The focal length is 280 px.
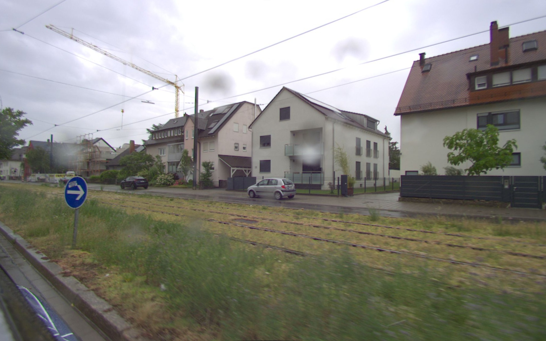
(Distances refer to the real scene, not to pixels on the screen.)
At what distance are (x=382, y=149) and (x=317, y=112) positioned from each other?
54.1 ft

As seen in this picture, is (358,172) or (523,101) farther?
(358,172)

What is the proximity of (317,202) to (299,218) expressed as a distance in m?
7.72

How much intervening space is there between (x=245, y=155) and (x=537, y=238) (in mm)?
35939

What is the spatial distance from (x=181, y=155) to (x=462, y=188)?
35.1 meters

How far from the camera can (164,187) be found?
125 ft

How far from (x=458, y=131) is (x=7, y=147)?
27210mm

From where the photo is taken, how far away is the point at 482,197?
1544 cm

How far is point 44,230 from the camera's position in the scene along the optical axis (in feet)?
21.8

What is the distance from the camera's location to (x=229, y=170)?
39.1 metres

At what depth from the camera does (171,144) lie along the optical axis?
4487 centimetres

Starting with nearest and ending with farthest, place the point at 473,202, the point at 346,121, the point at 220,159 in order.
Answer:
the point at 473,202 → the point at 346,121 → the point at 220,159

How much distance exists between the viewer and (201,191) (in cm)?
3170

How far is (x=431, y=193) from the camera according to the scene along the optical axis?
1703cm

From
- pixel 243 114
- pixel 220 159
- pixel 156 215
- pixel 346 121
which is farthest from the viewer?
pixel 243 114

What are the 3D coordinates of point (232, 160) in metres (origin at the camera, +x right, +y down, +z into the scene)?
(-4.88, -1.12, 38.60)

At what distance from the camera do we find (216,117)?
42502mm

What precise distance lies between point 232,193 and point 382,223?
737 inches

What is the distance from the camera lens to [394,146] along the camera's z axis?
60.4 meters

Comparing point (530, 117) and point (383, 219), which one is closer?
point (383, 219)

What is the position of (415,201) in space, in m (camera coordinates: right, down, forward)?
(9.04, 1.90, 17.44)

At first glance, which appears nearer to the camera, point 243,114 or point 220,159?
point 220,159

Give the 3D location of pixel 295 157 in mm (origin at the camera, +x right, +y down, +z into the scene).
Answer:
(2724, -1270, 29344)
